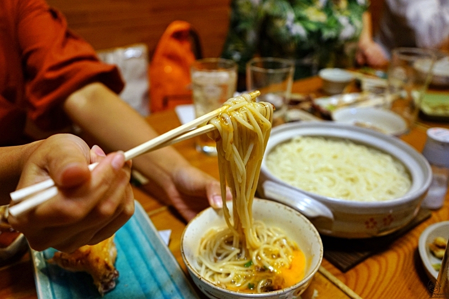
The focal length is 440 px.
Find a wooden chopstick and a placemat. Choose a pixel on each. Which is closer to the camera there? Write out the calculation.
Wooden chopstick: pixel (153, 144), depth ~ 37.5 cm
Placemat: pixel (363, 246), depth ~ 52.5 cm
Depths: 37.5 < 52.5
Closer to the camera: wooden chopstick
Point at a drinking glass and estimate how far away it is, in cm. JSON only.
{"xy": [211, 91], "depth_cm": 75.2}
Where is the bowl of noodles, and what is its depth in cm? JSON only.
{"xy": [248, 221], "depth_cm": 48.1}
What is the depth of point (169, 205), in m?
0.60
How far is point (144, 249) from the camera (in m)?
0.49
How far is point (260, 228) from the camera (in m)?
0.51
